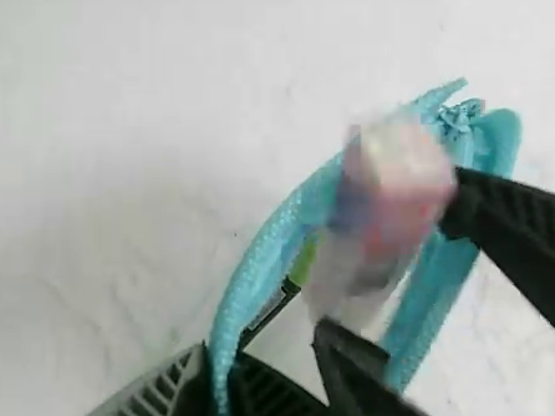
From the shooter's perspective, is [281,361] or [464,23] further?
[464,23]

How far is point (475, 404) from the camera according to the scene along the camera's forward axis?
302 millimetres

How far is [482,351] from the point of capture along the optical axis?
0.313 m

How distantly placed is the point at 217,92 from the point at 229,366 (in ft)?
0.931

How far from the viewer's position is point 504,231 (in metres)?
0.126

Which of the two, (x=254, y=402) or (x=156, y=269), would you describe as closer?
(x=254, y=402)

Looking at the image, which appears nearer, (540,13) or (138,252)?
(138,252)

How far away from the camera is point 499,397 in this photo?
304mm

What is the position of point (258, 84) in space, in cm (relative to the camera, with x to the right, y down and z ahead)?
(-1.3, -8.3, 38.3)

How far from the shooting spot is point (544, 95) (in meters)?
0.375

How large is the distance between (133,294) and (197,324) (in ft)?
0.142

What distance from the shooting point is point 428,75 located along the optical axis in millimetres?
383

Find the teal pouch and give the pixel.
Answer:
(260,258)

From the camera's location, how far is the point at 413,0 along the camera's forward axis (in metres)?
0.406

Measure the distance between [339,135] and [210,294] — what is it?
0.431ft

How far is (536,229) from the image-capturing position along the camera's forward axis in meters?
0.123

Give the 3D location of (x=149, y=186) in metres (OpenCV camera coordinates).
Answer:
(-0.081, -0.014, 0.355)

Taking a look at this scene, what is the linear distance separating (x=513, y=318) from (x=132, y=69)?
0.288 m
